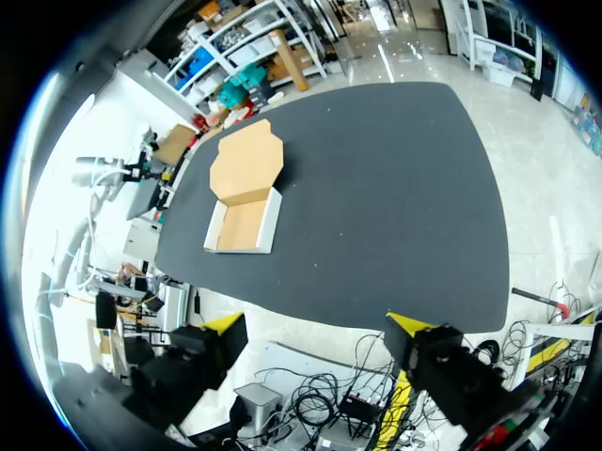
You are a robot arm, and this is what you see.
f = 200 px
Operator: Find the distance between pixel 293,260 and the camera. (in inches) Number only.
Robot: 15.3
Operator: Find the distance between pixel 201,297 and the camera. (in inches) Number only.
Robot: 61.1
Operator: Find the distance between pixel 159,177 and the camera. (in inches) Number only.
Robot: 19.8
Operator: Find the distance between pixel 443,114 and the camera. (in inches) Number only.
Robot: 13.7
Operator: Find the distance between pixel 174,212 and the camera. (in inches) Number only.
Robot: 28.6
